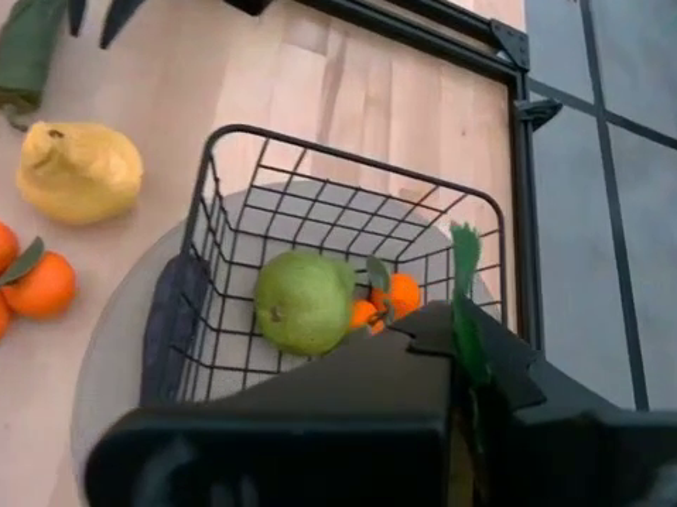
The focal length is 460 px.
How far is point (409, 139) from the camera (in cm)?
50.2
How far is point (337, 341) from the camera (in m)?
0.35
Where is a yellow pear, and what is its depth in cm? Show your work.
Pixel: (81, 164)
Endpoints: (78, 224), (81, 123)
Apparent size = √((81 - 78)² + (224 - 123)²) = 101 px
Real size ≈ 7.0 cm
Depth = focal length × real size / apparent size = 460 × 7.0 / 101 = 31.9 cm
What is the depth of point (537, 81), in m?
2.03
